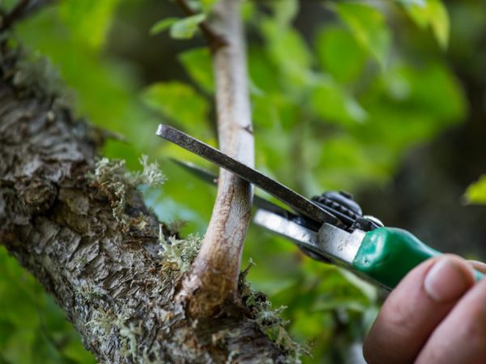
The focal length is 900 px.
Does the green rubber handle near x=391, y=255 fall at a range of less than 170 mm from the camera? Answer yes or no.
No.

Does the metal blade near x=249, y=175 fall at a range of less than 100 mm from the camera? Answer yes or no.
No.

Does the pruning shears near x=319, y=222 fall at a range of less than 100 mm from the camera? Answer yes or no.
No.

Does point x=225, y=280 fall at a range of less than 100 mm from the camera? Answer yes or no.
No.

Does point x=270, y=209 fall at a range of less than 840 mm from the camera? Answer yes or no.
Yes.

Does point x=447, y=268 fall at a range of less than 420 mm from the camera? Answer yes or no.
Yes.

